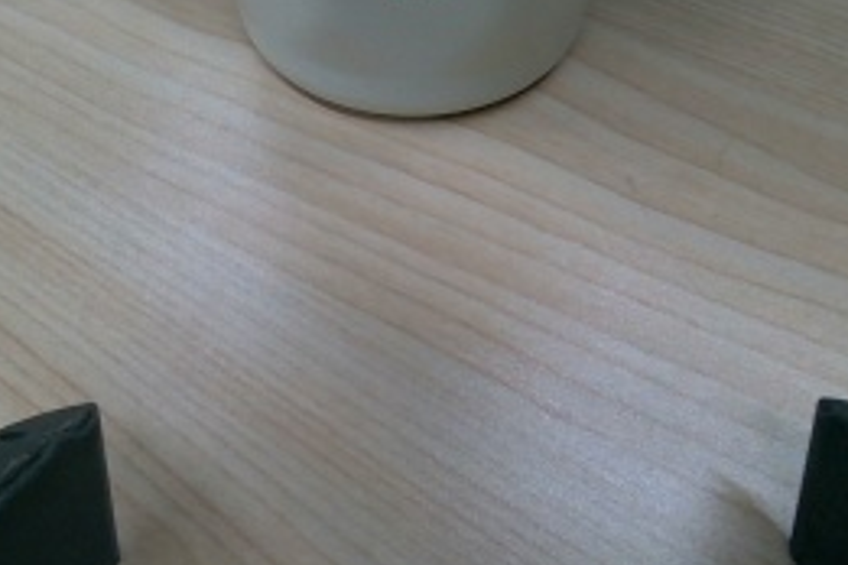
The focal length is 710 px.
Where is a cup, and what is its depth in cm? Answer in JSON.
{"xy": [401, 50], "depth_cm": 12.1}
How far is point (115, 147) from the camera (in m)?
0.131
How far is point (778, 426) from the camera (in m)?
0.106
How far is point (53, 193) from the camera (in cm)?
12.6
